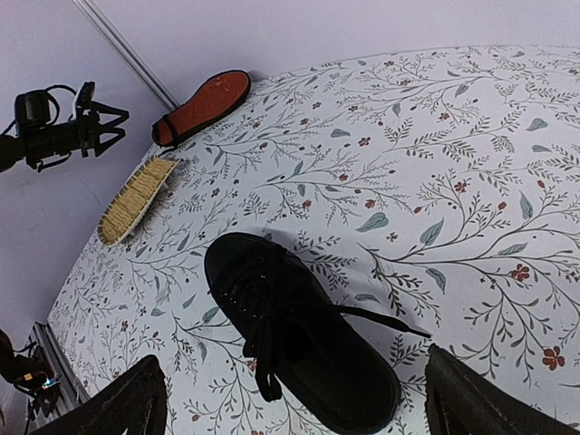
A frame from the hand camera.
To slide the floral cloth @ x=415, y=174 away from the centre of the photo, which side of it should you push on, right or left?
left

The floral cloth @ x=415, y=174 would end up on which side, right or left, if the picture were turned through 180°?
left

